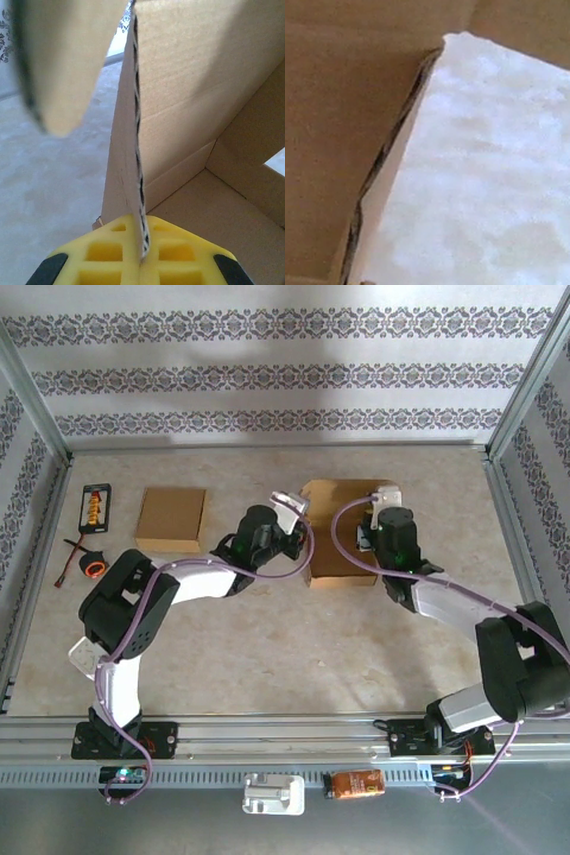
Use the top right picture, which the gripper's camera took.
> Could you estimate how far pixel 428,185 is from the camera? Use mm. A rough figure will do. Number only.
303
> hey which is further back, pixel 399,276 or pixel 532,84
pixel 532,84
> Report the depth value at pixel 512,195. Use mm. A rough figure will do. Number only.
308
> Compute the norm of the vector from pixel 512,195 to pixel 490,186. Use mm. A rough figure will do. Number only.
11
